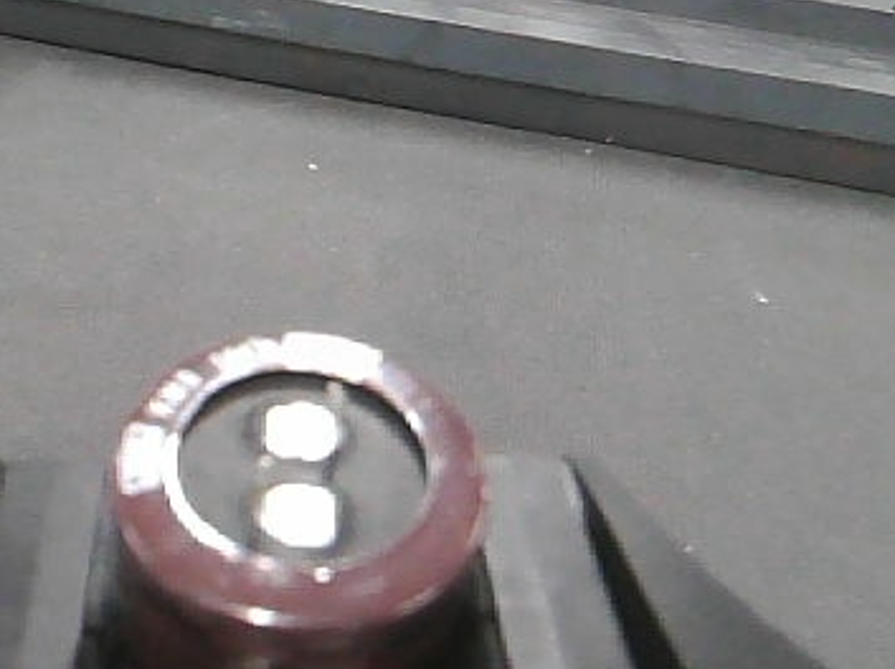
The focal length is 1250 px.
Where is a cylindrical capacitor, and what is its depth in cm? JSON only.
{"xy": [295, 485], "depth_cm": 9.7}
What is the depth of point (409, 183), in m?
0.88
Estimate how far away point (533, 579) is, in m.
0.10
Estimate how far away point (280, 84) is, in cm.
99.8
